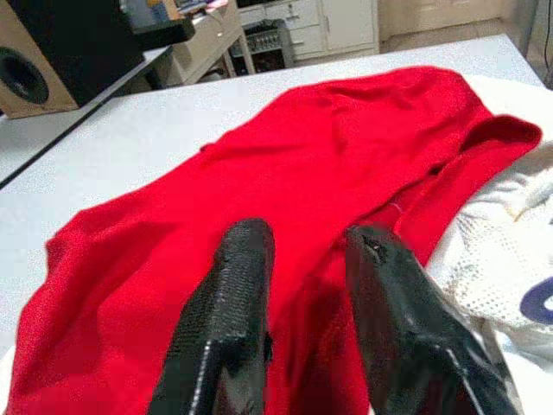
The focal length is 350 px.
**Which is closer to the camera if you compare pixel 457,275 and pixel 440,314?**
pixel 440,314

**Which is closer to the camera if you compare pixel 404,216 and pixel 356,301?**
pixel 356,301

**Which is closer to the camera if you compare pixel 207,170 and pixel 373,158?**
pixel 373,158

**how far apart pixel 373,158 and pixel 207,170
Measure in centimetres.**
12.2

**what is distance of pixel 207,183 to the camera
Measure in centimetres.**
25.1

